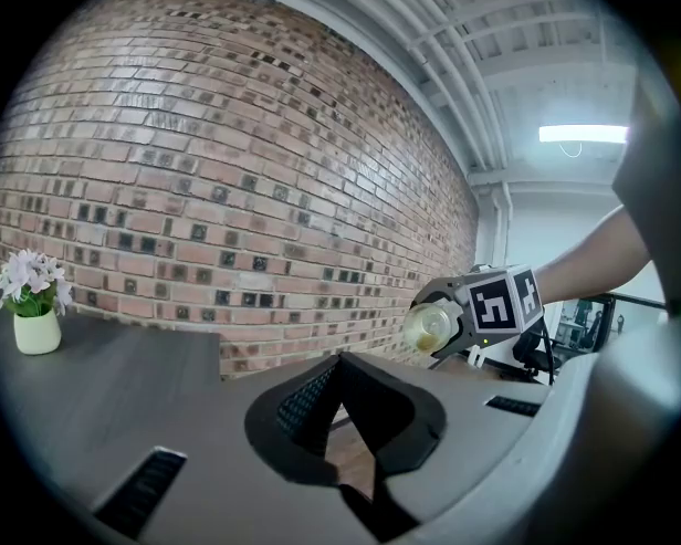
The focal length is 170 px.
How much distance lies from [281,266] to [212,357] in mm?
335

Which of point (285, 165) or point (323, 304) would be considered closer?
point (285, 165)

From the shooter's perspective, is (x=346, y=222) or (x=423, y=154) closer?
(x=346, y=222)

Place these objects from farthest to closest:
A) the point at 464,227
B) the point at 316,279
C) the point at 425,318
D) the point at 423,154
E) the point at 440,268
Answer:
the point at 464,227 > the point at 440,268 > the point at 423,154 > the point at 316,279 > the point at 425,318

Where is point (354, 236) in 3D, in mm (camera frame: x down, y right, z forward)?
(-158, 60, 708)

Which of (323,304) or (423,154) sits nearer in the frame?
(323,304)

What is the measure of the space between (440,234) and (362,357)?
57.30 inches

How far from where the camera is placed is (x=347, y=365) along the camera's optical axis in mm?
99

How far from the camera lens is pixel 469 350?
6.685 ft

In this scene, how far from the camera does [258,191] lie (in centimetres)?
45.7

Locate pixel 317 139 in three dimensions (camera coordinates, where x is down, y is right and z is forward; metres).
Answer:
(-0.507, -0.088, 0.531)

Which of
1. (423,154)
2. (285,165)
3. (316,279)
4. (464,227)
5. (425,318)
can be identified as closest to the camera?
(425,318)

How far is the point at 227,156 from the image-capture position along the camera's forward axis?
14.89 inches

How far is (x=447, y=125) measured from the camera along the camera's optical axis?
1.205m

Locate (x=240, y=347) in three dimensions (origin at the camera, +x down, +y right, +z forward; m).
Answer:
(0.258, -0.340, 0.495)

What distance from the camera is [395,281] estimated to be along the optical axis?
3.087 feet

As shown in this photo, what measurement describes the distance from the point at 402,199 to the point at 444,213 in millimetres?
681

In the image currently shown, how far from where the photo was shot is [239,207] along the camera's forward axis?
0.435m

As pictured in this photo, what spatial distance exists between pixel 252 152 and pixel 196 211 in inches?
9.87

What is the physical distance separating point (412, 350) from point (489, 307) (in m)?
1.368

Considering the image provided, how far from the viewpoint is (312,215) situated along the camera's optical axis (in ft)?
1.897

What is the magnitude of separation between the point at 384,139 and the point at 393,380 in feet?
3.358

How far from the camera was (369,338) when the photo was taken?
887mm
